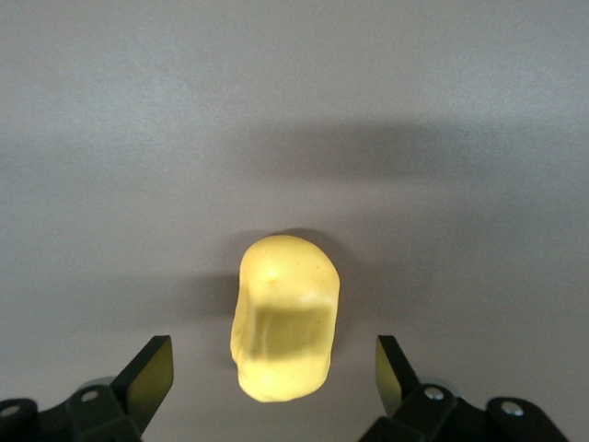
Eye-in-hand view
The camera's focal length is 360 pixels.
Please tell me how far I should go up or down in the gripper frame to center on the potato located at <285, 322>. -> 17 mm up
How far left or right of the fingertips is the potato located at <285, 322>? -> 5 mm right
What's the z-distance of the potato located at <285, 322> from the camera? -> 166 mm
